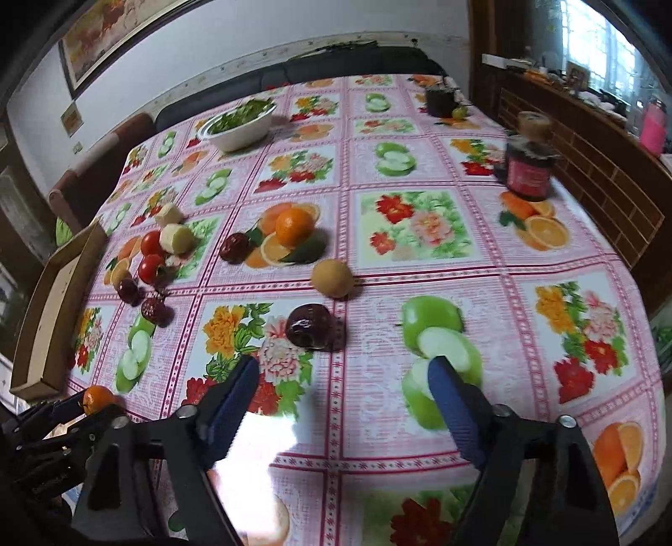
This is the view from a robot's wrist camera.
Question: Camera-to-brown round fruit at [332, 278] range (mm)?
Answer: The brown round fruit at [332, 278] sits about 166 mm away.

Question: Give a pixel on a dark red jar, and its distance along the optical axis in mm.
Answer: [528, 170], 186 mm

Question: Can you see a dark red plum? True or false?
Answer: True.

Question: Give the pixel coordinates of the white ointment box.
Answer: There isn't a white ointment box in this view.

